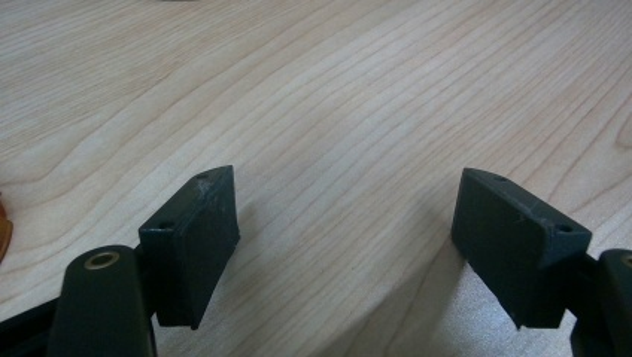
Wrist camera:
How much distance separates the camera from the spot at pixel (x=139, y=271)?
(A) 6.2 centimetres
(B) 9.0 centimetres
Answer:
A
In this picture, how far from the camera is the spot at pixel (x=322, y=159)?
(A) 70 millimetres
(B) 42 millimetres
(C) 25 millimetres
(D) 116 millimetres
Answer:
D
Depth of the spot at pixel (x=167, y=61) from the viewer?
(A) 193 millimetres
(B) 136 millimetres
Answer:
B
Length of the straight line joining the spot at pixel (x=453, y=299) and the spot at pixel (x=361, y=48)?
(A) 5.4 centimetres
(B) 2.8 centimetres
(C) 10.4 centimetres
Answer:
C
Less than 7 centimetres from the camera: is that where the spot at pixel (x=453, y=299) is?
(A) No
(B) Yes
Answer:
A
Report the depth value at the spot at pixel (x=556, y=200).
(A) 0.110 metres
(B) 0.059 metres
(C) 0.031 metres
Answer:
A
